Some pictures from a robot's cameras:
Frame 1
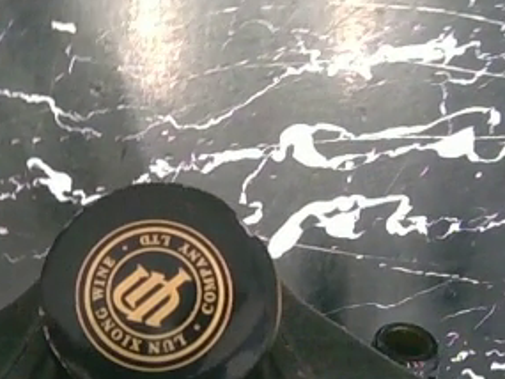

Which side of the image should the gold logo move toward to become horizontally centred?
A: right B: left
A: right
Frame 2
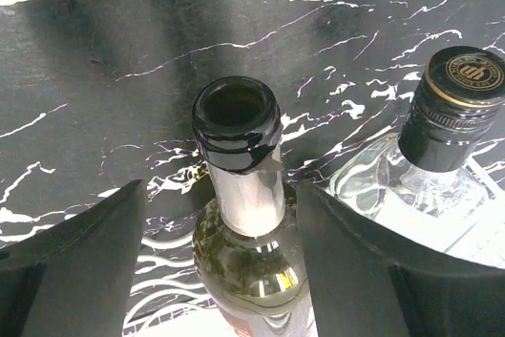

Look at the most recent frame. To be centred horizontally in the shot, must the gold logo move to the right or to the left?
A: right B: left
B: left
